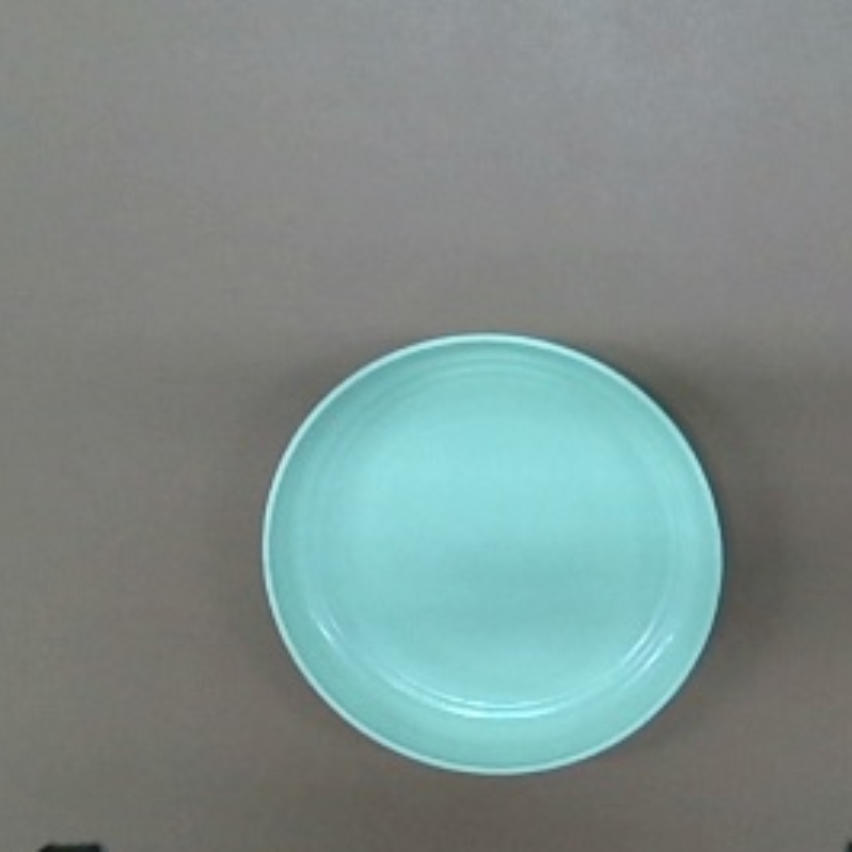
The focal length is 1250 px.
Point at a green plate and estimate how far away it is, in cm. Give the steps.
Position in the image: (494, 562)
Opposite edges: (333, 393), (652, 713)
Apparent size = sqrt((652 - 333)^2 + (713 - 393)^2) = 452 px
Physical size ≈ 19.8 cm
Depth = focal length * physical size / apparent size = 1250 * 19.8 / 452 = 54.8 cm
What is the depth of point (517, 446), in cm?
54.4
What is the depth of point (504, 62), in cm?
51.8
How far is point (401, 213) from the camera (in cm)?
53.2
